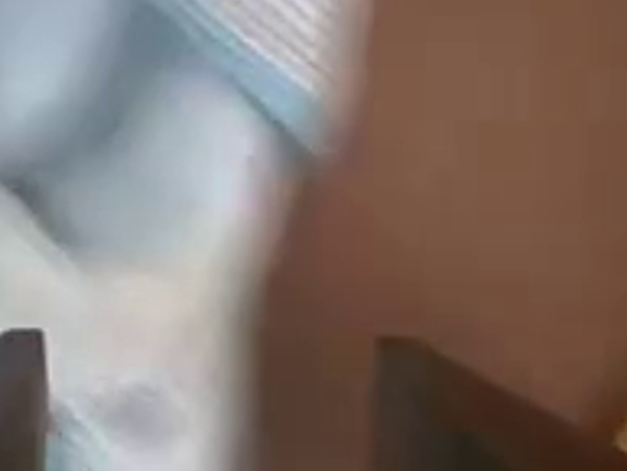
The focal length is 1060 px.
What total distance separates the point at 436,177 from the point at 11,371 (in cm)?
16.9

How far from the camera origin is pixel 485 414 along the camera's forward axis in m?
0.089

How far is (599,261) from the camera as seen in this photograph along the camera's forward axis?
0.249m

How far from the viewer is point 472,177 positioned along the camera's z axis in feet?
0.813

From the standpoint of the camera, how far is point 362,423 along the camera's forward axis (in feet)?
0.794

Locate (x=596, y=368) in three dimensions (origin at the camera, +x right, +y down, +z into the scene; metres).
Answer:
(0.060, 0.029, 0.247)

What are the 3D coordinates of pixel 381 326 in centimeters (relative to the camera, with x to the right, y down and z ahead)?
(1.4, 2.0, 24.4)

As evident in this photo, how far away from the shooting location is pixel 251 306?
24.2 centimetres

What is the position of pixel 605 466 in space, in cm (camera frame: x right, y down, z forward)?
(2.0, 1.6, 8.0)

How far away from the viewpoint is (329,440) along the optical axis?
0.241 meters

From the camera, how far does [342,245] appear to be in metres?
0.244

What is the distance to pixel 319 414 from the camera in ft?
0.792

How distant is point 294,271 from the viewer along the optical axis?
24.3 centimetres
